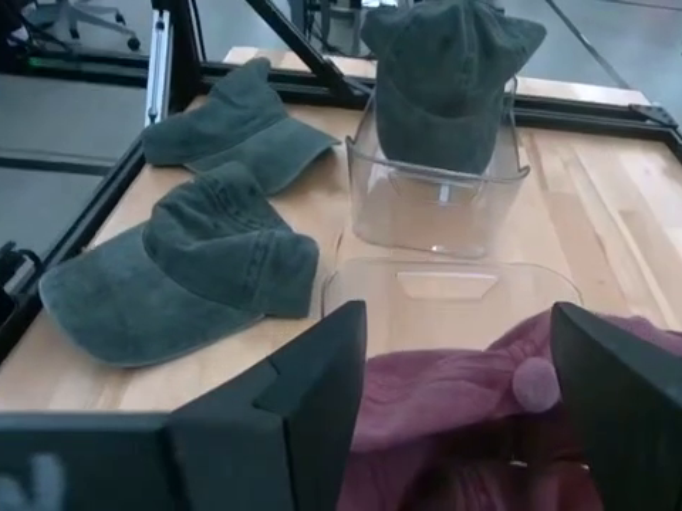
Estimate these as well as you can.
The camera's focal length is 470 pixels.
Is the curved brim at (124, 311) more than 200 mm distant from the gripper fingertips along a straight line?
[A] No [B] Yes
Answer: [B] Yes
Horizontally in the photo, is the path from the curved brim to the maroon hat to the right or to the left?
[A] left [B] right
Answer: [B] right
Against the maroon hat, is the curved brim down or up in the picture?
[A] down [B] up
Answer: [B] up
